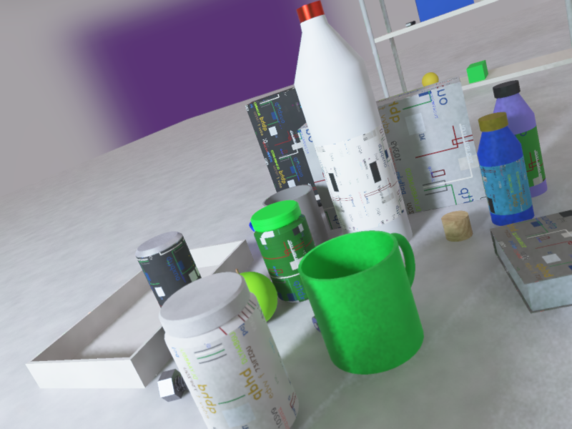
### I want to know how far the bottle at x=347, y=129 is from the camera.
0.538 m

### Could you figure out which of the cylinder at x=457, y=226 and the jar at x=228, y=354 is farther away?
the cylinder

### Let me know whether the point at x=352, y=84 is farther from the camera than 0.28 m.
yes

